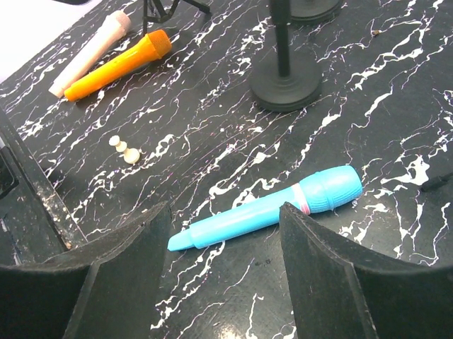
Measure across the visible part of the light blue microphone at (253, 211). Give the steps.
Physical size ≈ 22.4 cm
Edge pixels: (173, 235), (360, 180)
Size in the image = √((360 - 173)² + (235 - 180)²) = 195 px
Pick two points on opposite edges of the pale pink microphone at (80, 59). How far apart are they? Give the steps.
Physical size ≈ 23.3 cm
Edge pixels: (49, 91), (126, 14)
Size in the image = √((126 - 49)² + (91 - 14)²) = 109 px
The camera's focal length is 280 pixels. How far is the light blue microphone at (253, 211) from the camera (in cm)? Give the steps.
Distance = focal length × physical size / size in the image = 280 × 22.4 / 195 = 32.2 cm
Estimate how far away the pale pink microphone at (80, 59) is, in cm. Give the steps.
Distance = focal length × physical size / size in the image = 280 × 23.3 / 109 = 59.9 cm
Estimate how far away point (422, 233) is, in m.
0.289
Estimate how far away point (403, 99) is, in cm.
36.5
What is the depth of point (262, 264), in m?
0.320
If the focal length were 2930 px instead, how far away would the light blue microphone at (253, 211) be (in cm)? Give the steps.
Distance = focal length × physical size / size in the image = 2930 × 22.4 / 195 = 336.6 cm
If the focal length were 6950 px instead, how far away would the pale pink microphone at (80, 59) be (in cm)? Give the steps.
Distance = focal length × physical size / size in the image = 6950 × 23.3 / 109 = 1485.6 cm
